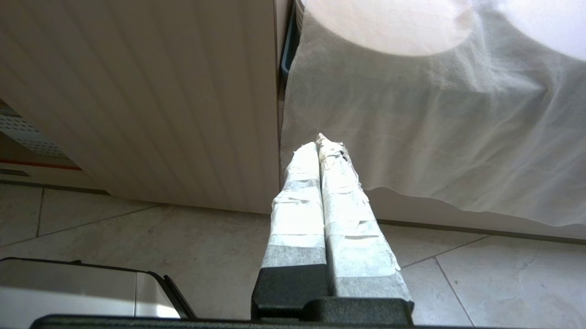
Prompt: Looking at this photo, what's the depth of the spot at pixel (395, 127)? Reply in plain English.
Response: 39.9 cm, roughly.

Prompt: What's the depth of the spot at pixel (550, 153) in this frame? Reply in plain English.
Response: Its depth is about 41.3 cm.

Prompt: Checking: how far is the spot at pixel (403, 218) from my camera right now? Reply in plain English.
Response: Its depth is about 67.0 cm.

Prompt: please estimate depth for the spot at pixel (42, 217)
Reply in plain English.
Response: I'd estimate 71.9 cm.

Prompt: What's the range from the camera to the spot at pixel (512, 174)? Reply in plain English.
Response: About 45.6 cm.

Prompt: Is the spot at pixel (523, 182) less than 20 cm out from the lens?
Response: No.

